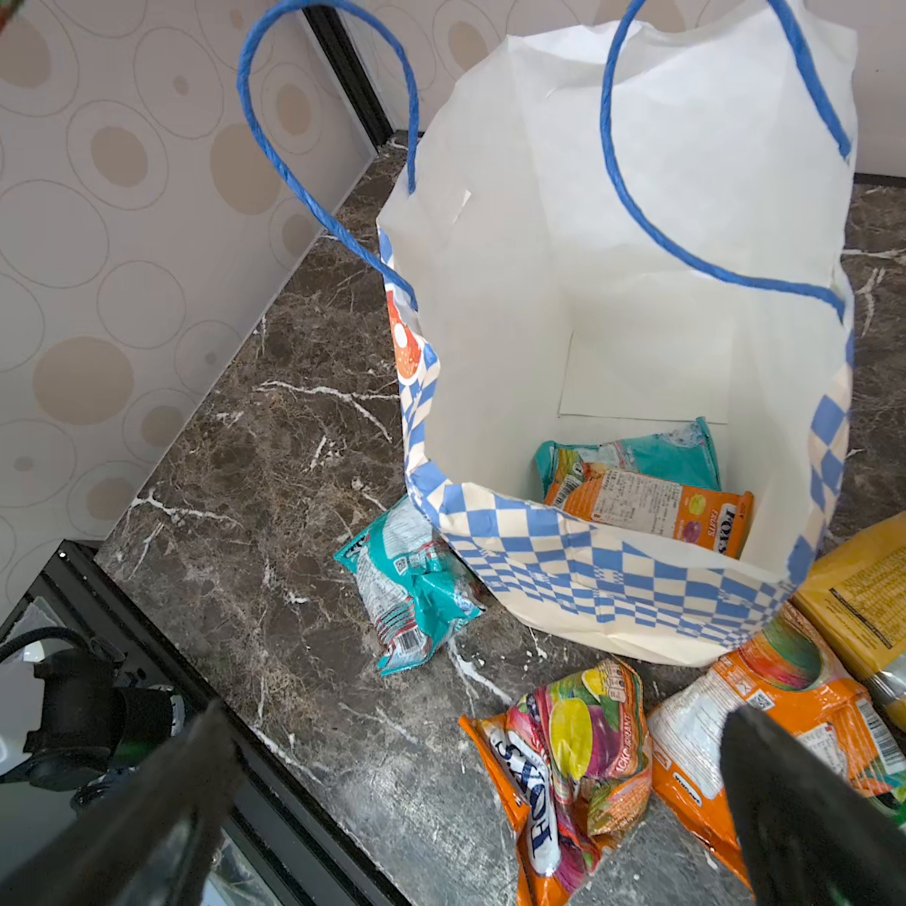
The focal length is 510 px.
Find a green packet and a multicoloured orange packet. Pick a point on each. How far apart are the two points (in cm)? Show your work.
Green packet: pixel (673, 454), depth ≈ 42.6 cm
Multicoloured orange packet: pixel (568, 747), depth ≈ 32.6 cm
Difference across the image ≈ 20.4 cm
Depth difference = 42.6 - 32.6 = 10.0 cm
Total distance = sqrt(difference across the image^2 + depth difference^2) = sqrt(20.4^2 + 10.0^2) = 22.7 cm
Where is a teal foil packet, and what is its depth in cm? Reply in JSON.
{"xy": [417, 583], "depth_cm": 42.0}
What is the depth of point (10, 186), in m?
0.512
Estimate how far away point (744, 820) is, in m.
0.088
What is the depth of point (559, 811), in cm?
32.1
